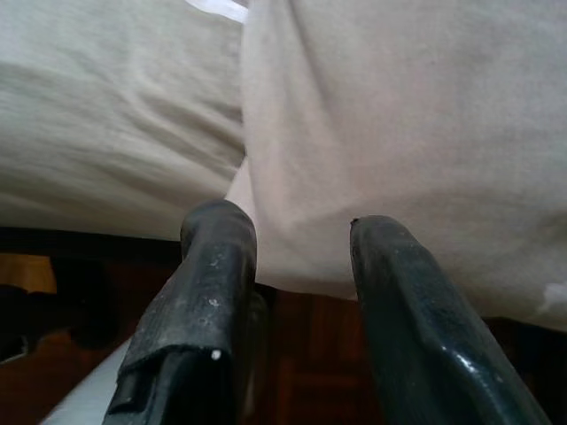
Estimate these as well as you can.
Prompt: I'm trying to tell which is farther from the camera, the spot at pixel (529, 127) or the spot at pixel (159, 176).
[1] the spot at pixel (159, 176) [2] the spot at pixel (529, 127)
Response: [1] the spot at pixel (159, 176)

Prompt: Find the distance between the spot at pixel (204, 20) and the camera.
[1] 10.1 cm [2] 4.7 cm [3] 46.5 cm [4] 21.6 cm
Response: [4] 21.6 cm

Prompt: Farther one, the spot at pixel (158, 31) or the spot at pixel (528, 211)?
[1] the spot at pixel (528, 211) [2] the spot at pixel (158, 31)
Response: [2] the spot at pixel (158, 31)

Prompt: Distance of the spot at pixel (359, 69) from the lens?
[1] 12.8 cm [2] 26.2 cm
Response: [1] 12.8 cm

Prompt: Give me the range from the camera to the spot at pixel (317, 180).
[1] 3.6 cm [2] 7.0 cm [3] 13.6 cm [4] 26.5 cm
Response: [3] 13.6 cm

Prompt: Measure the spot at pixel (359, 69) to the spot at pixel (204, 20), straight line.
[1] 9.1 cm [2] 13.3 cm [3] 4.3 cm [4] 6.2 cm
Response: [2] 13.3 cm

